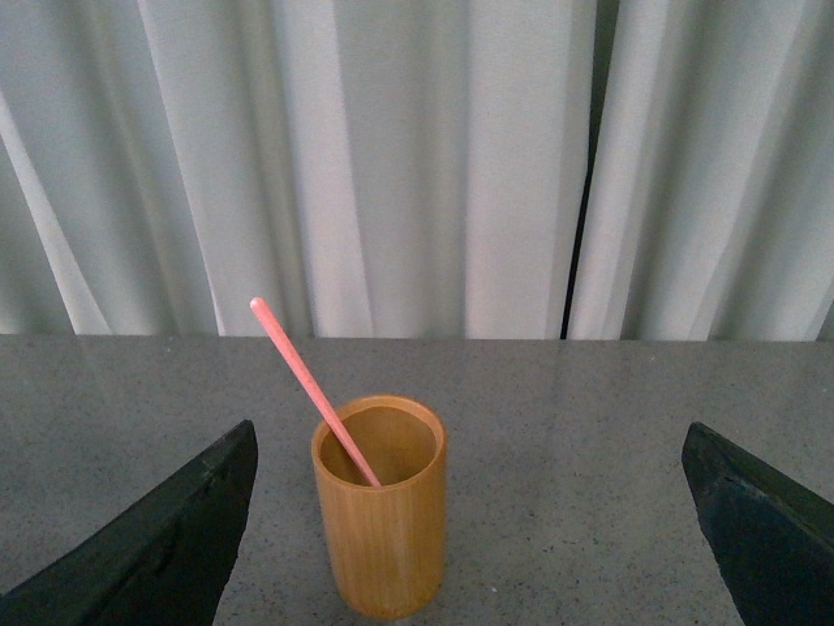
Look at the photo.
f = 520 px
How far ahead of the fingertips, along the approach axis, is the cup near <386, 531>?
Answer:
0.117 metres
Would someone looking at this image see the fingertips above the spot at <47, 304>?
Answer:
no
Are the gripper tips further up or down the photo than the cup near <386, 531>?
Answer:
up
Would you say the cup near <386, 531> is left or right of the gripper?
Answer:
left
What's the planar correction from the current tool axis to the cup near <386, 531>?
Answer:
left by 0.026 metres / down by 0.180 metres
